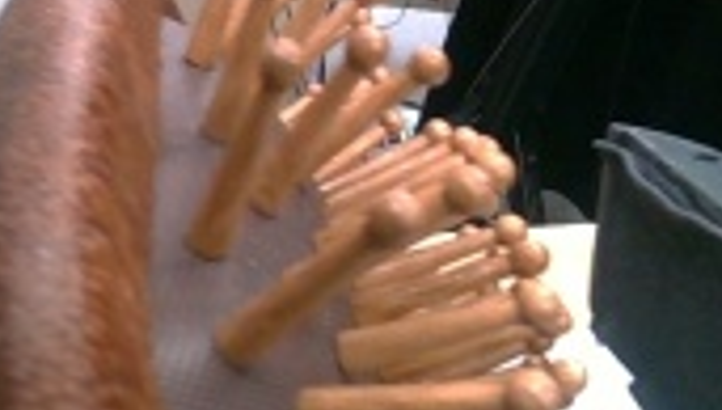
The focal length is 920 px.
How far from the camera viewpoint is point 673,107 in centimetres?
146.8

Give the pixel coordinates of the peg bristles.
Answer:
(390, 327)

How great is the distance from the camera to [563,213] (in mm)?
1578

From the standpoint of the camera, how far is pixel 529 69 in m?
1.387

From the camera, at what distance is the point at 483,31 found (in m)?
1.414

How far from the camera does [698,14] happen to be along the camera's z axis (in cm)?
142.5
